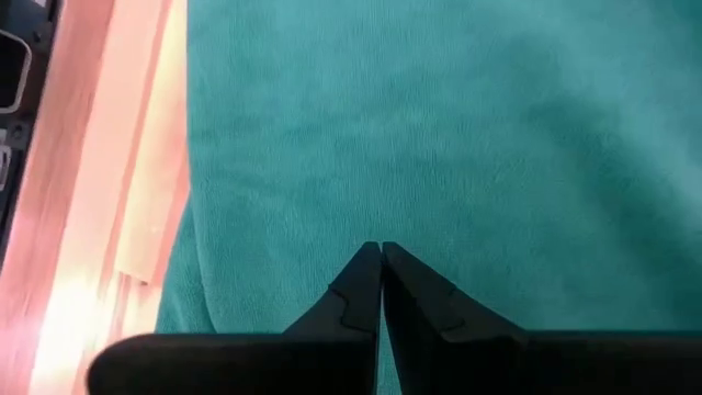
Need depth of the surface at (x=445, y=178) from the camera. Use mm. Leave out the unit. 117
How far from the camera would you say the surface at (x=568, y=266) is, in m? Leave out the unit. 0.102
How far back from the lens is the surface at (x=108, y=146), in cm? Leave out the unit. 18.9
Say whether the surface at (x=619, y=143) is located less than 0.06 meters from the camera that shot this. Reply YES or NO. NO
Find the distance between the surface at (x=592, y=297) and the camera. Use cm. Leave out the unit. 9.9
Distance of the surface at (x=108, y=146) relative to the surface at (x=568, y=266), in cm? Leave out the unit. 21.6
